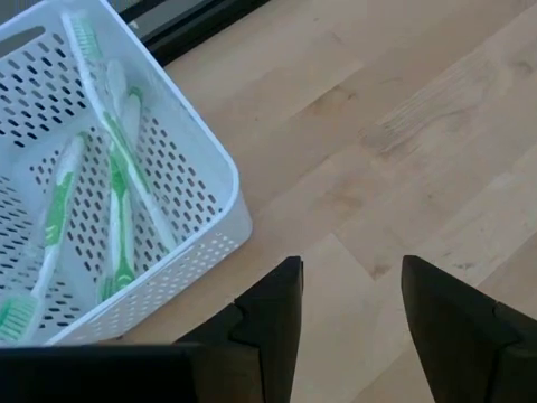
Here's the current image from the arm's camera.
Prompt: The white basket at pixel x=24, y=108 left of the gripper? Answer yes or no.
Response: yes

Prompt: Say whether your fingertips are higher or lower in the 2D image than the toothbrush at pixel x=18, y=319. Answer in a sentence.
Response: The fingertips are higher in the 2D image.

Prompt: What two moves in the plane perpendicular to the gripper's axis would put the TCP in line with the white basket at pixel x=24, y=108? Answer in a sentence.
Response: The in-plane displacement from the gripper axis to the white basket at pixel x=24, y=108 amounts to 8.8 inches to the left and 1.3 inches up.

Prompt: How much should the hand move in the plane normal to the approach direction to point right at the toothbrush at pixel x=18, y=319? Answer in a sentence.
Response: Aligning the claw with the toothbrush at pixel x=18, y=319 in the gripper frame takes 6.0 inches to the left and 2.1 inches down.

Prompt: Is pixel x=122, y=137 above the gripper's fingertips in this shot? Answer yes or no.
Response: Yes.

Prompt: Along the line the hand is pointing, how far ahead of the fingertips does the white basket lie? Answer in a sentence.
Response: The forward distance from the fingertips along the tool axis to the white basket is 6.8 inches.

